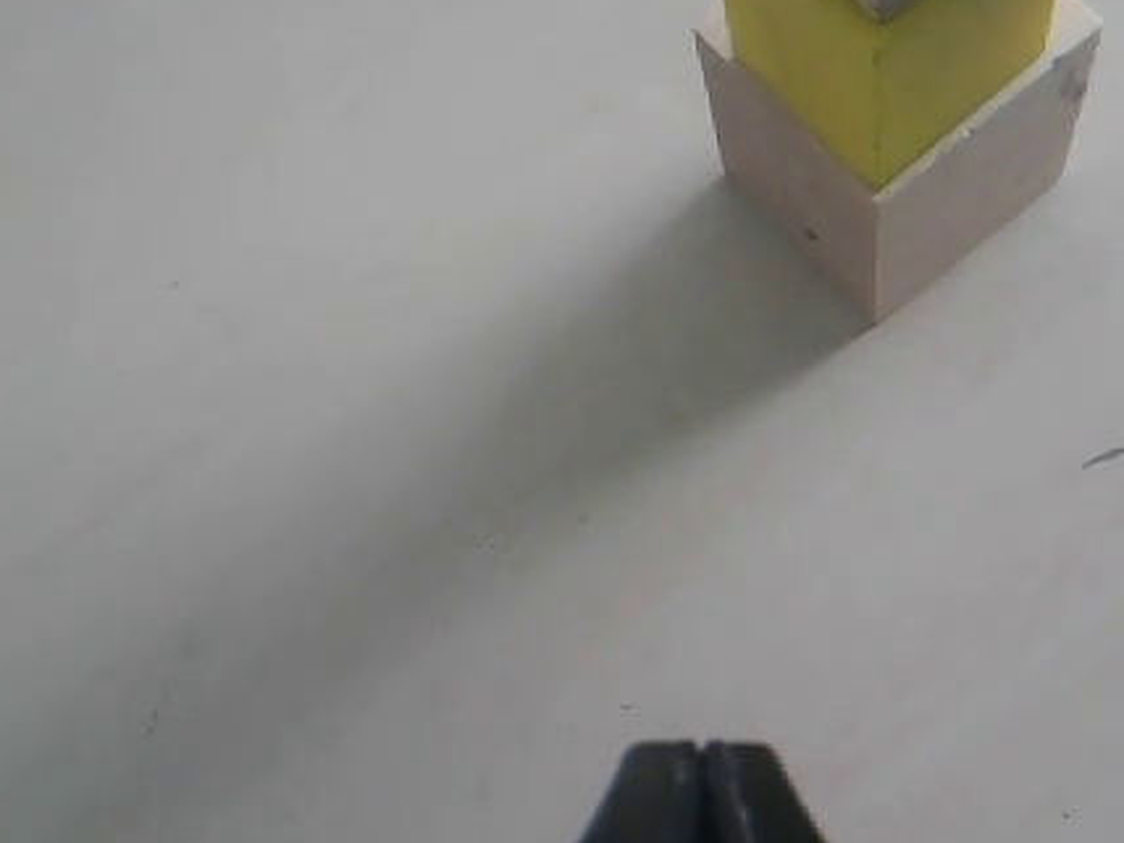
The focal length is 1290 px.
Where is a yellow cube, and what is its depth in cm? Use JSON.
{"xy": [881, 87], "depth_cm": 29.8}
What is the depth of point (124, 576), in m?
0.42
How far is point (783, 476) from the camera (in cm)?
40.4
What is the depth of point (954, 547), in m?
0.39
